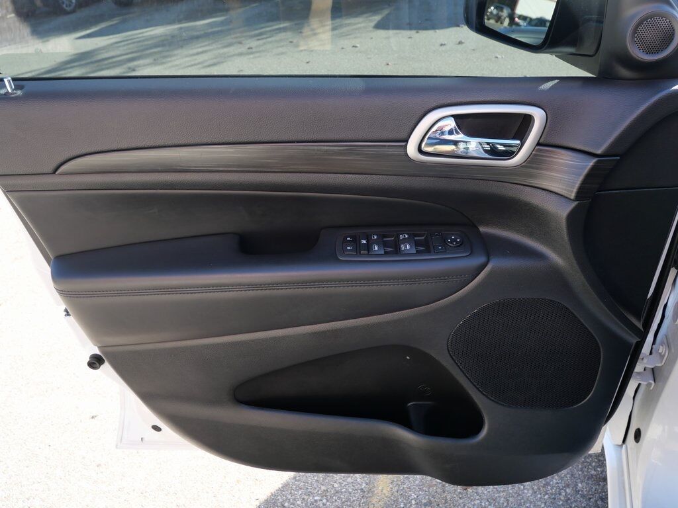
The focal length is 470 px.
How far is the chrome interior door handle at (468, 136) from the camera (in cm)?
60.2
